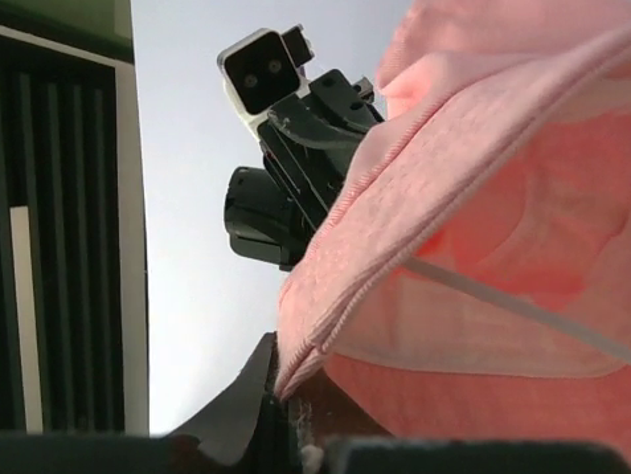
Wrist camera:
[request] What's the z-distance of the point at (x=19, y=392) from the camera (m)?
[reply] 2.86 meters
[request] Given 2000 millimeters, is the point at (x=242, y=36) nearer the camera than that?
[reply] Yes
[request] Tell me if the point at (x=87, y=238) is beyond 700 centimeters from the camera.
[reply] No
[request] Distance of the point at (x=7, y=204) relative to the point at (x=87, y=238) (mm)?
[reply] 465 millimeters
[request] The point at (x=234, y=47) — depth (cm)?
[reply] 33 centimeters
